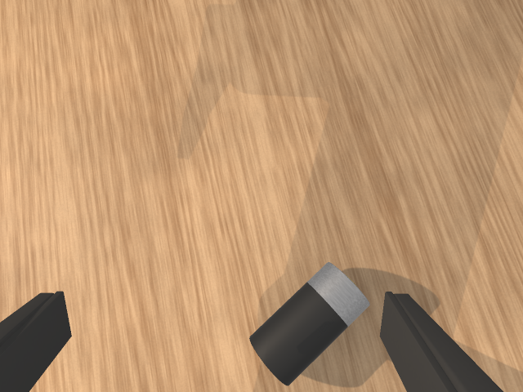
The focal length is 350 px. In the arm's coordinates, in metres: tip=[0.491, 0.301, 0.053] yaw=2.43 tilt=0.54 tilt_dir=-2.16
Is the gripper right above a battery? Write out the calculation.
Battery: at (308, 323)
Going straight down, the gripper lands at: (249, 299)
Error right in the picture ≈ 0.028 m
Error up in the picture ≈ -0.008 m
Picture right, in the arm's axes = (cos(yaw), sin(yaw)) = (cos(2.43), sin(2.43)) = (-0.757, 0.653)
Picture up, in the arm's axes = (-sin(yaw), cos(yaw)) = (-0.653, -0.757)
Move = error right × picture right + error up × picture up = 0.028 × (-0.757, 0.653) + (-0.008) × (-0.653, -0.757) = (-0.016, 0.024) m
New position = tip + move = (0.491, 0.301) + (-0.016, 0.024) = (0.475, 0.325) m
Distance to move = √((-0.016)² + 0.024²) = 0.029 m
Lined up (within 0.02 m)? 0.029 ≥ 0.02, so no
